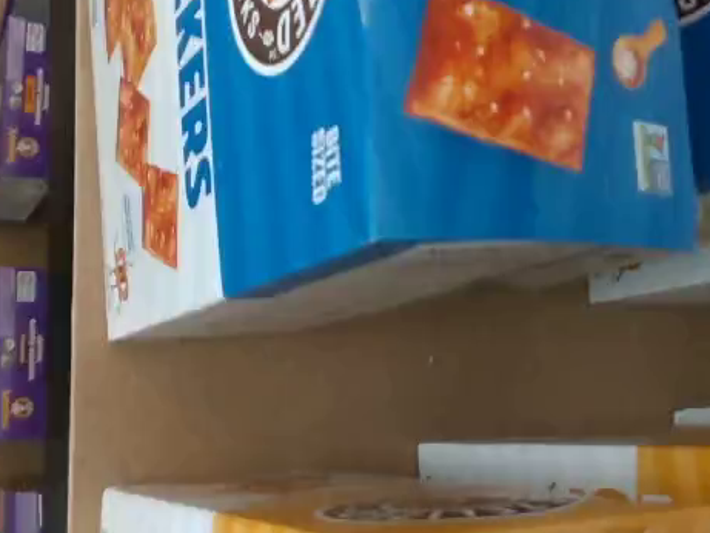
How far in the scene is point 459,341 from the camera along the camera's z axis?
0.399 metres

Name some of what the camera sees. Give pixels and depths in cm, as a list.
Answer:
- blue-topped box (442, 79): 15.5 cm

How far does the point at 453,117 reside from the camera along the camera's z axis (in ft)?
0.506

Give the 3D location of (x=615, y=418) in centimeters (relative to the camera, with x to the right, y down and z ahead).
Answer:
(11.9, 6.9, 42.5)

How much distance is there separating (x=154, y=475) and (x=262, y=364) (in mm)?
57

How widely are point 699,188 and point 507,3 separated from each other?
106 millimetres

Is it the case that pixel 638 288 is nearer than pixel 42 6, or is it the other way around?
pixel 638 288

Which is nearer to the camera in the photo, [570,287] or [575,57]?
[575,57]

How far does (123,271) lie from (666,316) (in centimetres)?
26.8

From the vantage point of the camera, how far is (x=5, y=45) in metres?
0.814

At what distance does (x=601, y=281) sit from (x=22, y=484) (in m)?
0.598

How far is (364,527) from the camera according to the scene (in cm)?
15.9

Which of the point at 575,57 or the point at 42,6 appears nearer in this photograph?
the point at 575,57

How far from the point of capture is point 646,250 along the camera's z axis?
0.560ft

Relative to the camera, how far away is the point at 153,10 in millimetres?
268

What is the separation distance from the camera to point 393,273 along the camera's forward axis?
19.6 cm

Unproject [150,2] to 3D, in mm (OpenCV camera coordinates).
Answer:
(-60, -77, 272)

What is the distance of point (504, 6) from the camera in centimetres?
16.1
